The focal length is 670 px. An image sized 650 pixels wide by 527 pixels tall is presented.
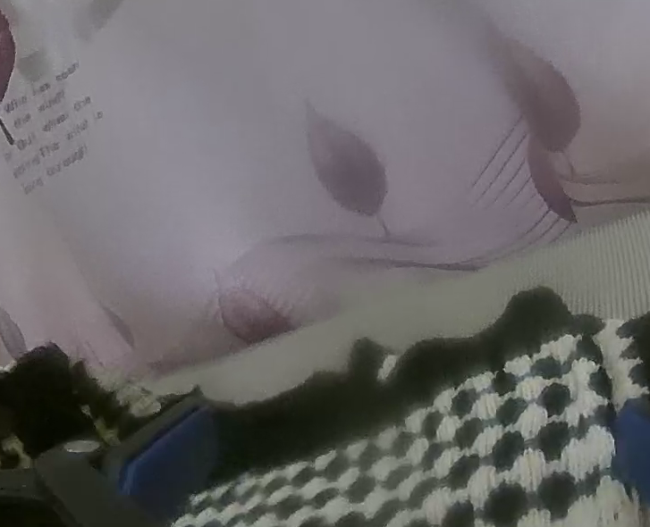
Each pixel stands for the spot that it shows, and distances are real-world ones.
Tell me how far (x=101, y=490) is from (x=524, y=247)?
40.7 centimetres

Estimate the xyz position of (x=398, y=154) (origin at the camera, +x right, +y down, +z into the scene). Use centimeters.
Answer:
(5.0, -7.6, 46.0)

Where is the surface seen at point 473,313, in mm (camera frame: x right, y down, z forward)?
(89, 30, 395)

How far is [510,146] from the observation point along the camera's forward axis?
423 millimetres

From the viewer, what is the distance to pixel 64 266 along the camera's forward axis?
0.63m

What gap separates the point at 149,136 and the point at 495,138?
0.27 m

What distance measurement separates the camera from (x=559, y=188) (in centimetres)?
41.3

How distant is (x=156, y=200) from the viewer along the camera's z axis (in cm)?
53.8

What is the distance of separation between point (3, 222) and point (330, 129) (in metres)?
0.41

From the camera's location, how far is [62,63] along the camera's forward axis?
19.98 inches

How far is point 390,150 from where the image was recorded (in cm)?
46.1

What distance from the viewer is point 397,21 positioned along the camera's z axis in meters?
0.42

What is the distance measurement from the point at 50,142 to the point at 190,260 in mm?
157

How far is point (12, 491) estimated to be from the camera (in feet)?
0.27

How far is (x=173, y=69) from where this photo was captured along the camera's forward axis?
19.46 inches

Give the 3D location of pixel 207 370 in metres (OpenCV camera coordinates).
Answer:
(-0.103, 0.092, 0.575)

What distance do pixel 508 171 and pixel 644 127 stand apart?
0.10 metres

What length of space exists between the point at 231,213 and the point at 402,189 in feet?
0.47
